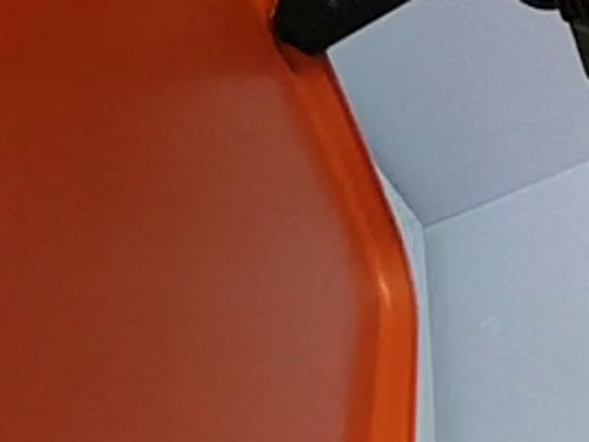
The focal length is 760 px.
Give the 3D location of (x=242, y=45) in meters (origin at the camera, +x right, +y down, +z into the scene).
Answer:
(-0.013, -0.044, 0.186)

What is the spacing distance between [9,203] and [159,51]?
5.9 centimetres

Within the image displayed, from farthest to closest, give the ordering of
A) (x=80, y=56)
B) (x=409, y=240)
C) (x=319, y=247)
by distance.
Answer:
1. (x=409, y=240)
2. (x=319, y=247)
3. (x=80, y=56)

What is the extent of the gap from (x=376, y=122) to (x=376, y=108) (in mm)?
17

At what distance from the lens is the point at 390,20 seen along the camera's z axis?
709mm

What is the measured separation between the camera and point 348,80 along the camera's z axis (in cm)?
76.5

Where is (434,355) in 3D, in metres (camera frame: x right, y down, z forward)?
(0.150, 0.141, 0.790)

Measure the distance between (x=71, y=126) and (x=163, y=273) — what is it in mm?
30

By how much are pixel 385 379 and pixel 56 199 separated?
0.418ft

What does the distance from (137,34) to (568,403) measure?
622 millimetres

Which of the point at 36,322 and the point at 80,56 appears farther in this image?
the point at 80,56

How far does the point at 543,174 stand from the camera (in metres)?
0.845

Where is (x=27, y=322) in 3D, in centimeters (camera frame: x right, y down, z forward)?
(-3.6, 1.4, 9.8)

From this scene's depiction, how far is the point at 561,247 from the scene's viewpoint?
77.3 centimetres

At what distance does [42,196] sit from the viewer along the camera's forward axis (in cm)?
10.9

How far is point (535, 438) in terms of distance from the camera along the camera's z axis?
65.5 cm

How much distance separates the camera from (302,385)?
16.5 cm

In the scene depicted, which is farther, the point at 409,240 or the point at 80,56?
the point at 409,240

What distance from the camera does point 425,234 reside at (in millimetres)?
912

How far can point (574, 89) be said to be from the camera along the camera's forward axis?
0.753 m

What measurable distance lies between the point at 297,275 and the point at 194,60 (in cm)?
5.5

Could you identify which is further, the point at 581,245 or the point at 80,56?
the point at 581,245

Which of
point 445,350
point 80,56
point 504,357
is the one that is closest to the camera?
point 80,56
